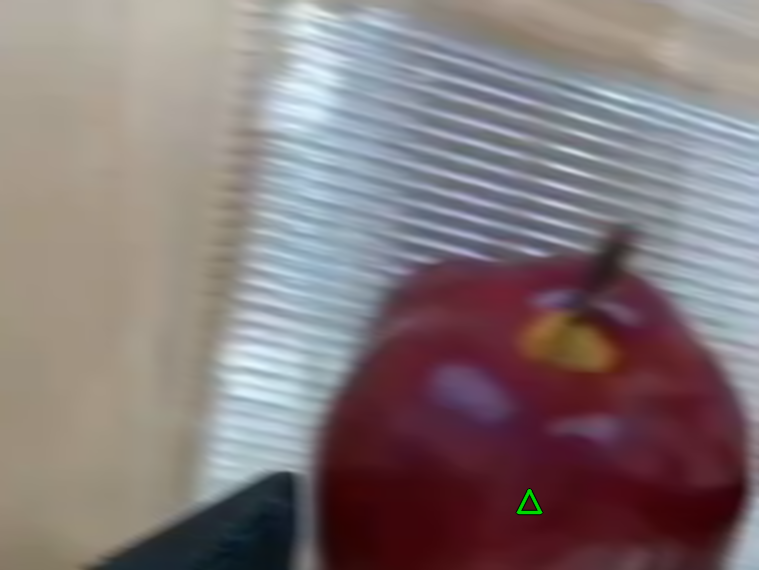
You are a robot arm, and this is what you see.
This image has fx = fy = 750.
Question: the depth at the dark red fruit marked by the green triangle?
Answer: about 101mm

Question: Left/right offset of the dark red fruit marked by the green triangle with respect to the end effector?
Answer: left by 1mm

